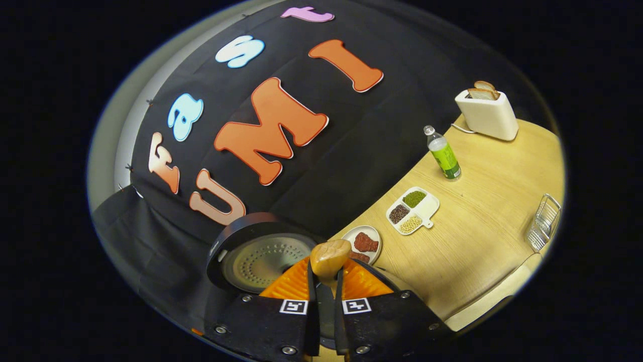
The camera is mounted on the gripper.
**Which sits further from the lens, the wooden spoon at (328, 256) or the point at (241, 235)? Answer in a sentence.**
Of the point at (241, 235) and the wooden spoon at (328, 256), the one with the larger depth is the point at (241, 235).

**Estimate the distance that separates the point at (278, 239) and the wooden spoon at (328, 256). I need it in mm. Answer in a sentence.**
The direct distance between the point at (278, 239) and the wooden spoon at (328, 256) works out to 164 mm.

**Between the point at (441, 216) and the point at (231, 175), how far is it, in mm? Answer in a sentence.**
Taking depth into account, the point at (231, 175) and the point at (441, 216) are 755 mm apart.

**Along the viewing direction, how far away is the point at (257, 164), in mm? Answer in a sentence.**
Looking through the camera, the point at (257, 164) is about 575 mm away.

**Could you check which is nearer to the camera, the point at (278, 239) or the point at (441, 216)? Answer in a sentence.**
Comparing the point at (278, 239) and the point at (441, 216), the smaller distance from the camera belongs to the point at (278, 239).

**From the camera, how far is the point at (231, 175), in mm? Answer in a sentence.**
The picture puts the point at (231, 175) at a depth of 581 mm.

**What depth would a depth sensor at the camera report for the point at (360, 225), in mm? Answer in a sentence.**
Relative to the camera, the point at (360, 225) sits at a depth of 599 mm.

